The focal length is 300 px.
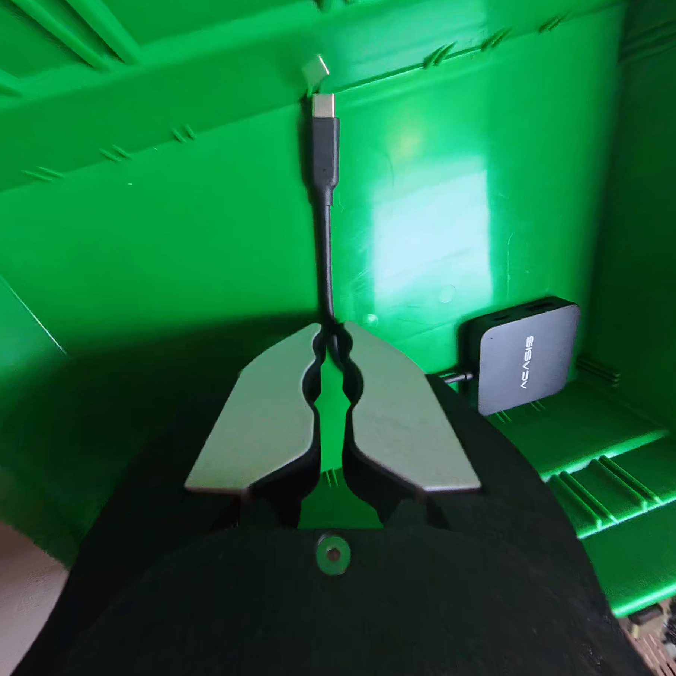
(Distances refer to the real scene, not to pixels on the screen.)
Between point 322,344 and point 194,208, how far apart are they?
0.238ft

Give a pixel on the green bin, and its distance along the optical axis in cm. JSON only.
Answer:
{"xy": [170, 239], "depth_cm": 11.9}

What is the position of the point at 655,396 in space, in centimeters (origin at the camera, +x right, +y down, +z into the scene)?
(16.9, 3.1, 16.2)

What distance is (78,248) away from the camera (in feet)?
0.373

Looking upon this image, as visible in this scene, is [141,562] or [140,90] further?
[140,90]

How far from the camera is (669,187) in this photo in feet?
0.422

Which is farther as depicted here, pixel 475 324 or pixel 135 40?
pixel 475 324

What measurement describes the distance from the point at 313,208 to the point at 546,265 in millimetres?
126

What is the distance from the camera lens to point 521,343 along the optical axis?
0.529 feet

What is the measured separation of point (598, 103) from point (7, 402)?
258mm

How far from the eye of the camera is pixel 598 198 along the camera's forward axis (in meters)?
0.152

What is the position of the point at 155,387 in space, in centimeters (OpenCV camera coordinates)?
(-8.9, 2.4, 14.3)

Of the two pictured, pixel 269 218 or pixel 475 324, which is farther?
pixel 475 324

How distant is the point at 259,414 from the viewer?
0.080m

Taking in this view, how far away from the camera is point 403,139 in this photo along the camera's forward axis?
12.2 centimetres

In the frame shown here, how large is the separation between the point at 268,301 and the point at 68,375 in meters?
0.090

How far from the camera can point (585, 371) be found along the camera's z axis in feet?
0.633

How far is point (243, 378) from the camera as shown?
0.093 m
